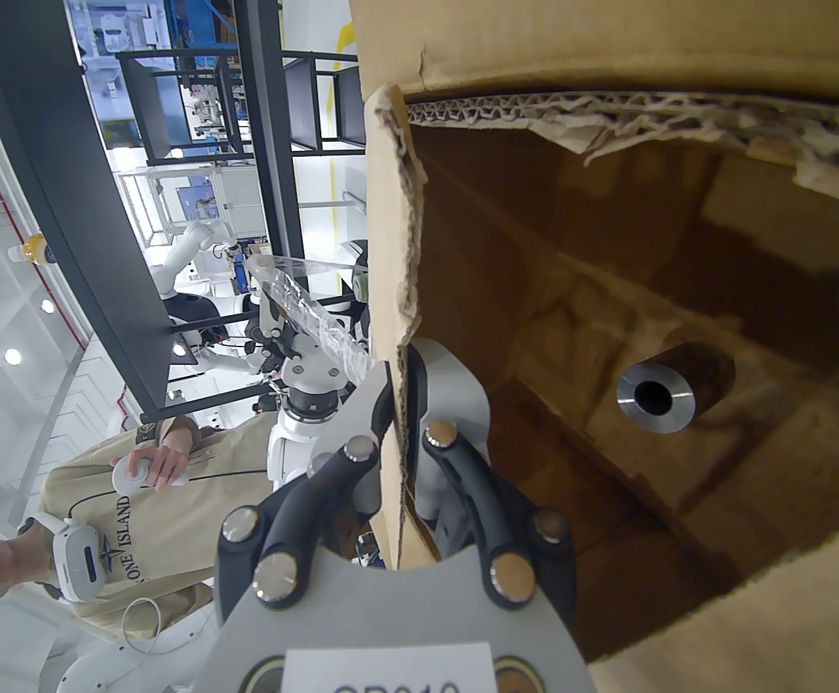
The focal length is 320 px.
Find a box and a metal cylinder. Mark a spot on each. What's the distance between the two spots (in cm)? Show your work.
Box: pixel (590, 270), depth ≈ 22.0 cm
Metal cylinder: pixel (663, 393), depth ≈ 16.0 cm
Offset across the image ≈ 7.8 cm
Depth offset = 22.0 - 16.0 = 6.0 cm
Distance = √(offset across the image² + depth offset²) = √(7.8² + 6.0²) = 9.8 cm
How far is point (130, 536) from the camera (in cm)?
61.4
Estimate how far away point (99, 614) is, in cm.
58.5
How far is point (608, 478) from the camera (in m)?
0.239
